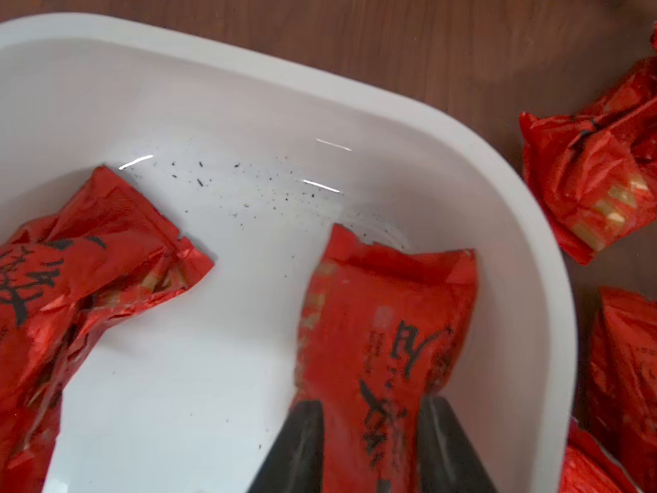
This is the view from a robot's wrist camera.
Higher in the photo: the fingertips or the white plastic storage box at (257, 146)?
In the photo, the white plastic storage box at (257, 146) appears higher than the fingertips.
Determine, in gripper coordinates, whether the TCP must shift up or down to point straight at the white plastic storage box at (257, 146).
Move the gripper up.
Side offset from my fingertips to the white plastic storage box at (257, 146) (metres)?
Should be 0.042 metres left.
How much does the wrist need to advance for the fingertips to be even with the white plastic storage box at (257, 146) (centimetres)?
Still 7.5 centimetres.
